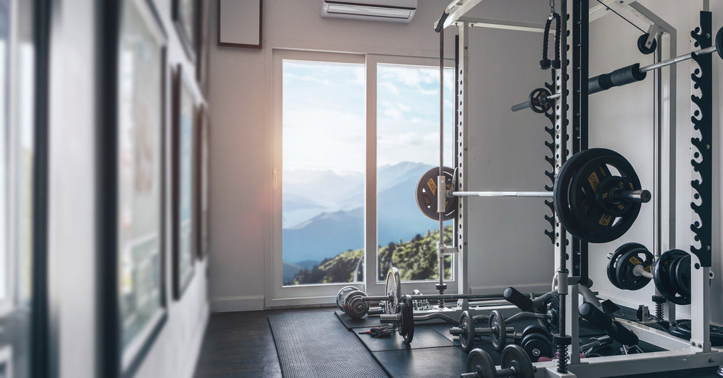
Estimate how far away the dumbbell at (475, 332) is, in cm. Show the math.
Edges: (449, 332), (513, 329)
True span ≈ 28.1 cm
Apparent span = sqrt((513 - 449)^2 + (332 - 329)^2) = 64 px
Focal length ≈ 470 px
Distance = focal length * true span / apparent span = 470 * 28.1 / 64 = 206.4 cm
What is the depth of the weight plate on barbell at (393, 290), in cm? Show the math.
Edges: (393, 266), (392, 314)
True span ≈ 25.5 cm
Apparent span = sqrt((393 - 392)^2 + (314 - 266)^2) = 48 px
Distance = focal length * true span / apparent span = 470 * 25.5 / 48 = 249.7 cm
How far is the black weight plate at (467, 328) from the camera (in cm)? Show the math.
Edges: (466, 310), (467, 352)
True span ≈ 18.3 cm
Apparent span = sqrt((467 - 466)^2 + (352 - 310)^2) = 42 px
Distance = focal length * true span / apparent span = 470 * 18.3 / 42 = 204.8 cm
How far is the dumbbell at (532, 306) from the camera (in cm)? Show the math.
Edges: (504, 290), (558, 328)
True span ≈ 34.2 cm
Apparent span = sqrt((558 - 504)^2 + (328 - 290)^2) = 66 px
Distance = focal length * true span / apparent span = 470 * 34.2 / 66 = 243.5 cm
